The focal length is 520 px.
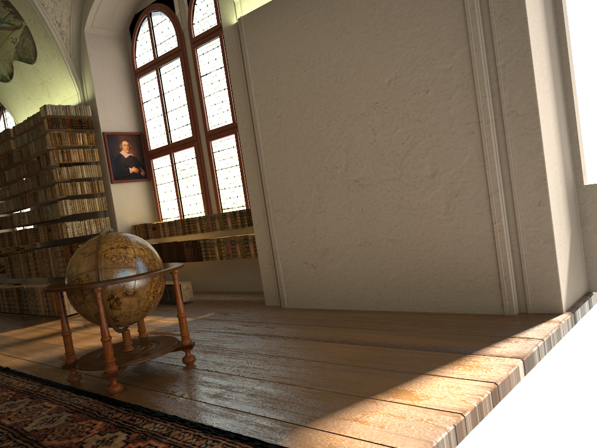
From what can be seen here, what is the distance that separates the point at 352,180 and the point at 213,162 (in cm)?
381

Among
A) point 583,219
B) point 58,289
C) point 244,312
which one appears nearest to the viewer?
point 58,289

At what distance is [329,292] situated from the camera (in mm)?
6607

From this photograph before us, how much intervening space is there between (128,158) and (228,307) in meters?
4.31

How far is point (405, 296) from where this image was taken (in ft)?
19.2

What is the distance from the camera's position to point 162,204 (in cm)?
1051

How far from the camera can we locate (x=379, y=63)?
5662mm

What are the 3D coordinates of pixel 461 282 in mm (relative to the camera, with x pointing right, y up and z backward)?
(1699, -497, -5389)

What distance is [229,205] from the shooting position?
359 inches

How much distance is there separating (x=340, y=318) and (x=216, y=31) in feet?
18.0

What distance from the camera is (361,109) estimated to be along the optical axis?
19.4ft

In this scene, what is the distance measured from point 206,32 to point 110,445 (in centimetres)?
728

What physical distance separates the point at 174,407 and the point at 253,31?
4942 millimetres

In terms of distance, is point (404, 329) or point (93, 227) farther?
point (93, 227)

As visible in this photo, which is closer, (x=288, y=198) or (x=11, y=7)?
(x=288, y=198)

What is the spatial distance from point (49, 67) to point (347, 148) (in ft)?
24.0

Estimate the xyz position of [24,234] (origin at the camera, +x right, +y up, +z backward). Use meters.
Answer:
(-5.69, 0.00, -10.73)

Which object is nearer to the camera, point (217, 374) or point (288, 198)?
point (217, 374)

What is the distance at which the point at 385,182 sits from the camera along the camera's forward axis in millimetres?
5823

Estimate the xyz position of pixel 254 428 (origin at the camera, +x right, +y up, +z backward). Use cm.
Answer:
(-28, -125, -333)

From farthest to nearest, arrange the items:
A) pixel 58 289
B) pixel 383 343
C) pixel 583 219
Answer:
pixel 583 219
pixel 383 343
pixel 58 289

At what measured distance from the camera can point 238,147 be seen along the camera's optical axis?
8657 millimetres

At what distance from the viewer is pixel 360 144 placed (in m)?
5.98
